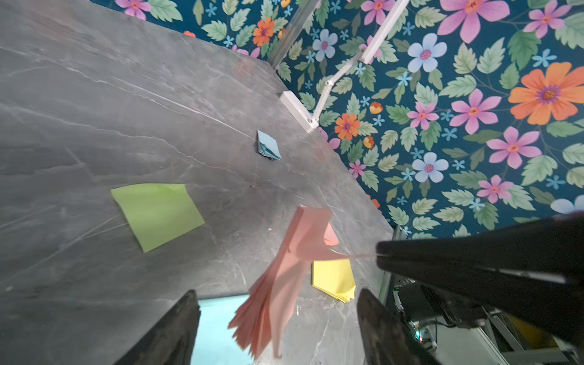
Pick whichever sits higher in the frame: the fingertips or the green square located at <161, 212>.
the green square located at <161, 212>
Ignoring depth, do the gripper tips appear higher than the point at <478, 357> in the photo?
yes
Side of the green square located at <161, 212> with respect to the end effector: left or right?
left
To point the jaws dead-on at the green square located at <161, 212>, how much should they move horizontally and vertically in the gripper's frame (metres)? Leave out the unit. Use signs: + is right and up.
[-0.141, -0.047]
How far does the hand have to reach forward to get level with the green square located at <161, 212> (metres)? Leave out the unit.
0.136
